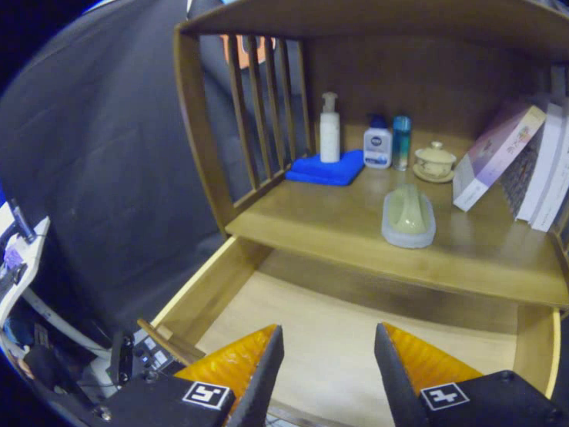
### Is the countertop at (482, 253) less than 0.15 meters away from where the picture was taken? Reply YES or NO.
NO

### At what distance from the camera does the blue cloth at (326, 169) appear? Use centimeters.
47.6 centimeters

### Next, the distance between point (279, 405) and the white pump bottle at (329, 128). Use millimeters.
591 millimeters

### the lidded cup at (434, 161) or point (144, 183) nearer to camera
The lidded cup at (434, 161)

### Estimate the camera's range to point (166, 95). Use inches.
37.2 inches

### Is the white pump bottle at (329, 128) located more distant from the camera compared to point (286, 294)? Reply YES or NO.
YES

